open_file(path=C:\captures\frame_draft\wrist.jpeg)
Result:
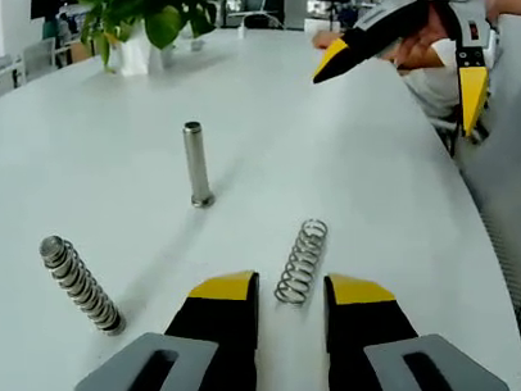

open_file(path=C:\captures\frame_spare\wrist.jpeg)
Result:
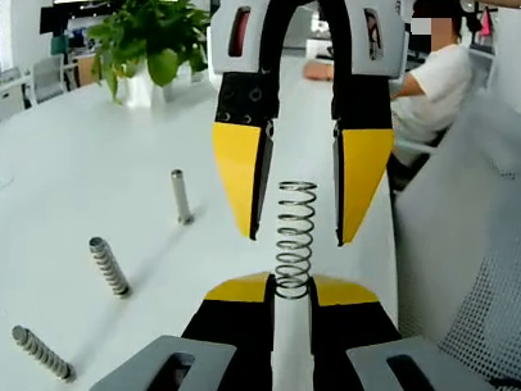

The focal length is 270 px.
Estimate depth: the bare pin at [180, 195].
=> ~256mm
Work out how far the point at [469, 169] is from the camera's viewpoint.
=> ~193mm
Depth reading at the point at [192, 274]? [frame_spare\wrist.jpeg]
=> ~220mm
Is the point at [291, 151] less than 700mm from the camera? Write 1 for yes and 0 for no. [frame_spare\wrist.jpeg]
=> 1
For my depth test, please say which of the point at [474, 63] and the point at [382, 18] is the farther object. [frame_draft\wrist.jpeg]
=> the point at [382, 18]
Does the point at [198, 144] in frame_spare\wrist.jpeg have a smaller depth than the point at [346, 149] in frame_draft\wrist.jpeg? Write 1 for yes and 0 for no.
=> 0
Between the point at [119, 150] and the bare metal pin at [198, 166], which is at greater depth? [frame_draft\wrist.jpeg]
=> the point at [119, 150]
